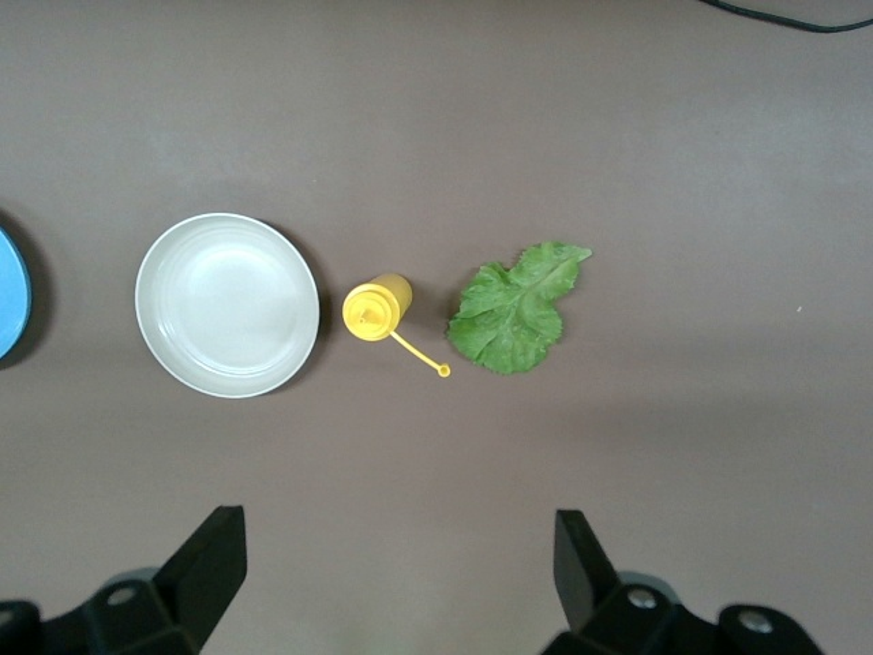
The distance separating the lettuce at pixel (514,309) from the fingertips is 42.1 cm.
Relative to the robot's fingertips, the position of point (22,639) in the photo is lower.
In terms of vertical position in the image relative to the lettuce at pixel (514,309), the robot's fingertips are further down.
